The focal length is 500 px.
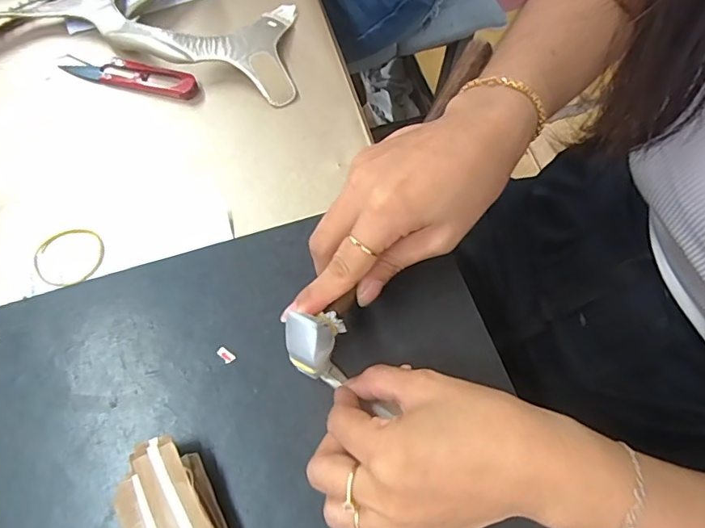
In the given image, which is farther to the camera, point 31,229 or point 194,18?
point 194,18

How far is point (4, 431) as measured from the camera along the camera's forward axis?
287mm

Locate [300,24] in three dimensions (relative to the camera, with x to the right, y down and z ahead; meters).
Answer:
(-0.046, -0.213, 0.442)

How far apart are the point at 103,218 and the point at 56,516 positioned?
7.71 inches

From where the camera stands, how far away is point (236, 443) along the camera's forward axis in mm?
291

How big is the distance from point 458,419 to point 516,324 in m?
0.26

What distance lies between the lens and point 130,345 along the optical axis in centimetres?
31.0

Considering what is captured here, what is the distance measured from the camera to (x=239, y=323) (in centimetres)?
31.6

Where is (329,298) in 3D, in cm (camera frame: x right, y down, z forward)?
(-1.2, 1.8, 26.3)

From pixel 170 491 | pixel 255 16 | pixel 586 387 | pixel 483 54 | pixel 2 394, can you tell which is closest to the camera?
pixel 170 491

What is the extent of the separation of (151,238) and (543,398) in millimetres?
336

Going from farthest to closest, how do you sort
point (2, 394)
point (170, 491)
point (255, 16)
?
point (255, 16)
point (2, 394)
point (170, 491)

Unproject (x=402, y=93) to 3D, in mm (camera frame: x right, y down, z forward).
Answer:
(109, -375, 1090)

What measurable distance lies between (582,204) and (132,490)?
379mm

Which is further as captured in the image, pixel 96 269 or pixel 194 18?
pixel 194 18

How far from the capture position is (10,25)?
1.404 feet

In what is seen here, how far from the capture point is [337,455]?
0.25 meters

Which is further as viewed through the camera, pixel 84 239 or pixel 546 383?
pixel 546 383

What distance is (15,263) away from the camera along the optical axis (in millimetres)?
348

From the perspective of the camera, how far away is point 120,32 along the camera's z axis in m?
0.41

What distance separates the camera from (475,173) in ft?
0.84

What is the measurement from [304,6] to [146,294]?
296 millimetres

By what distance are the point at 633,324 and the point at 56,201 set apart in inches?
17.09
